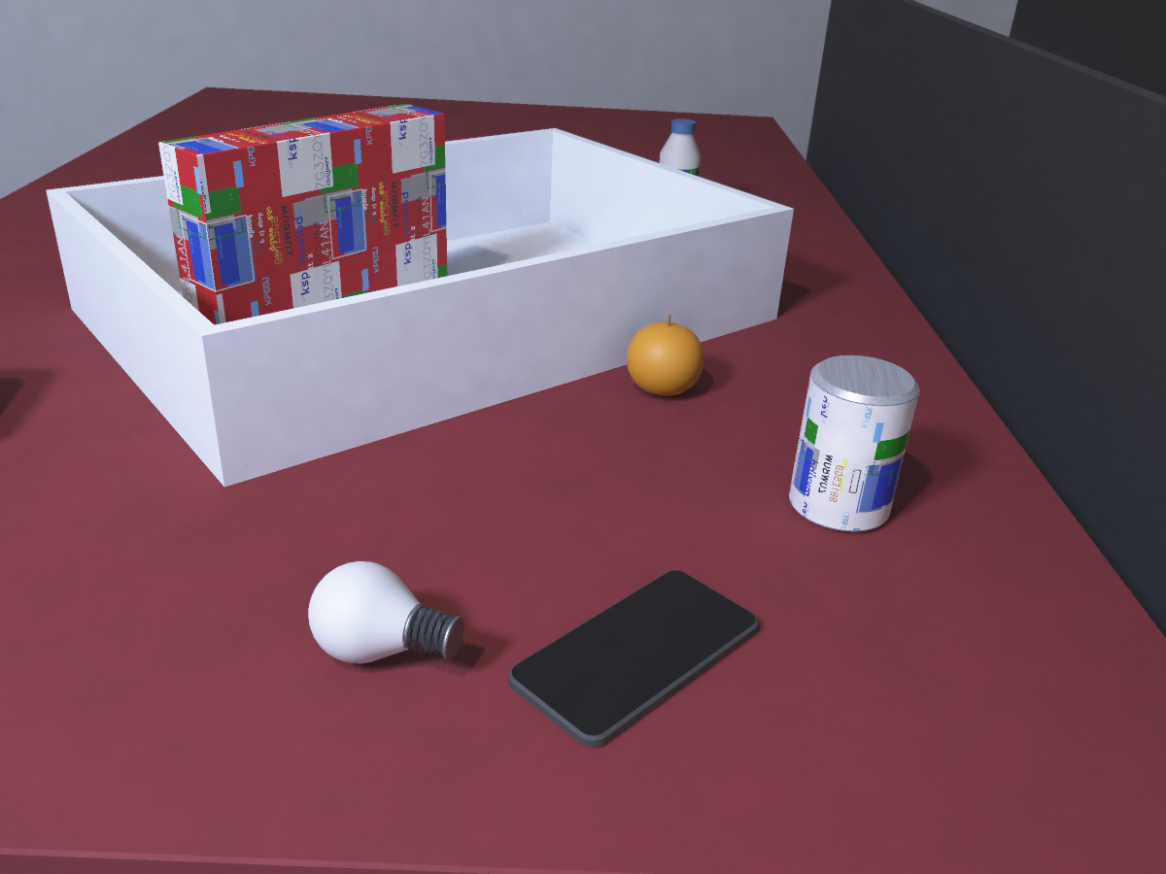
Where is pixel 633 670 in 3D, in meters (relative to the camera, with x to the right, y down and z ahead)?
(0.029, 0.133, 0.568)

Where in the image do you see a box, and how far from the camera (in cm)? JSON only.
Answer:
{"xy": [307, 210], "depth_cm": 87.4}

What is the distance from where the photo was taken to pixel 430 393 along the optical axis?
2.665 feet

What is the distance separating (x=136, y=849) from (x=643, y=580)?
329 mm

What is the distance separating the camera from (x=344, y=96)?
196.9cm

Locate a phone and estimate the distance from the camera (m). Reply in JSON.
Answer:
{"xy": [631, 656], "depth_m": 0.578}

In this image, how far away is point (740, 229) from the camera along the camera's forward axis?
0.97m

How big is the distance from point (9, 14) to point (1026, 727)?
12.236 ft

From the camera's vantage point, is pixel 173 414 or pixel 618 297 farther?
pixel 618 297

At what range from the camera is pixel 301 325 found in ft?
2.34

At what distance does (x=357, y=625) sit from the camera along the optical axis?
54.1 centimetres

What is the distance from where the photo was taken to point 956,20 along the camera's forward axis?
1.27 meters

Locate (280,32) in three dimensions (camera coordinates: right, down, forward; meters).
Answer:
(-1.108, -1.481, 3.643)

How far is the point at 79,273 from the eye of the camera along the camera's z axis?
921 millimetres

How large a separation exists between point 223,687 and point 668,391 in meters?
0.46

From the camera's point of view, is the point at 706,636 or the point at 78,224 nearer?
the point at 706,636

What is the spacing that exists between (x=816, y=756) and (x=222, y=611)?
35.8cm

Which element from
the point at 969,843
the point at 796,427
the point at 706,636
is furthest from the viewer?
the point at 796,427

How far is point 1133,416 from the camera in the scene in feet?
2.70
